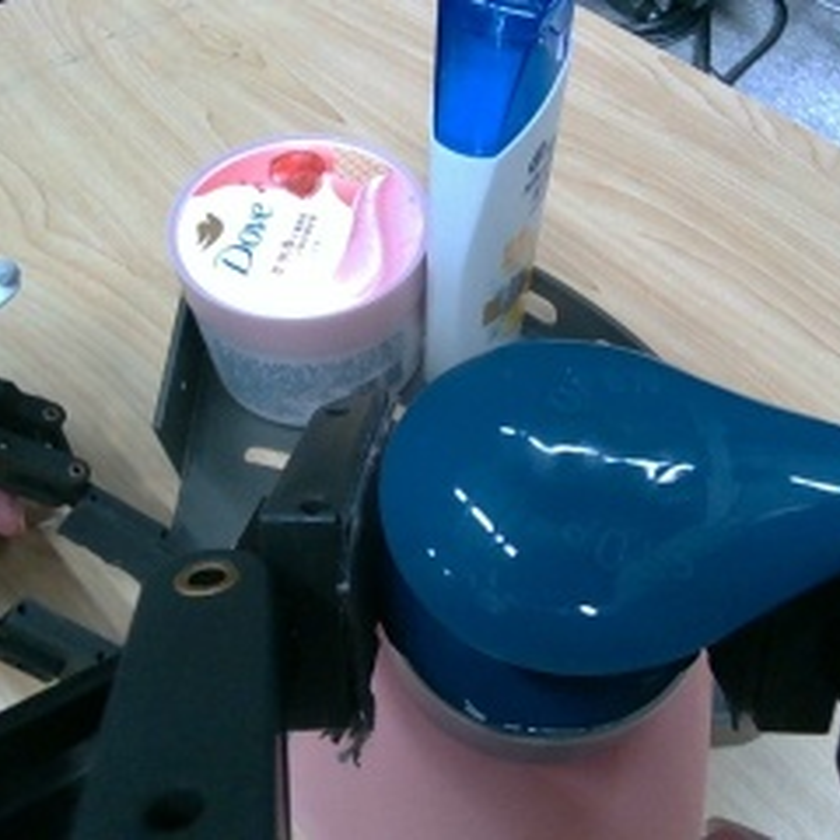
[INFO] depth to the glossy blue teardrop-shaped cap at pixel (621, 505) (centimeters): 7
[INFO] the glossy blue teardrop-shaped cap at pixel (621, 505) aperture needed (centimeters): 3
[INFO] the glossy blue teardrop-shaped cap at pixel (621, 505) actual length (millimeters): 42
